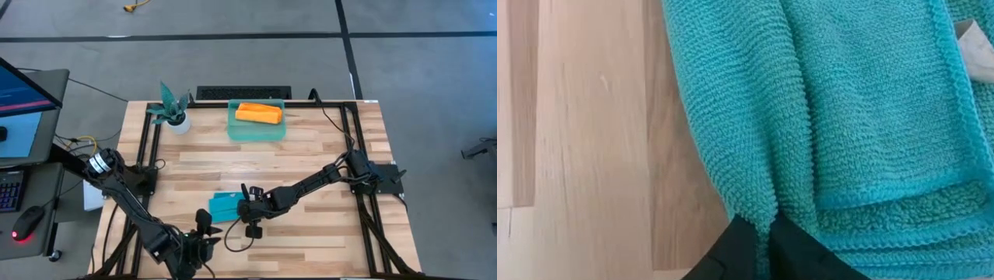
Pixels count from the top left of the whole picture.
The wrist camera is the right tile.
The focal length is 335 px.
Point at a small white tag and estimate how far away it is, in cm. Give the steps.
Location: (979, 48)
Edge pixels: (964, 61), (993, 46)
Size in pixels = √((993 − 964)² + (61 − 46)²) = 33 px
Real size ≈ 1.1 cm
Distance = focal length × real size ÷ size in pixels = 335 × 1.1 ÷ 33 = 11.2 cm
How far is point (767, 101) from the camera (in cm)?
11.1
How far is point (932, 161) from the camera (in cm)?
10.8
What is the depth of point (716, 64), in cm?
11.4
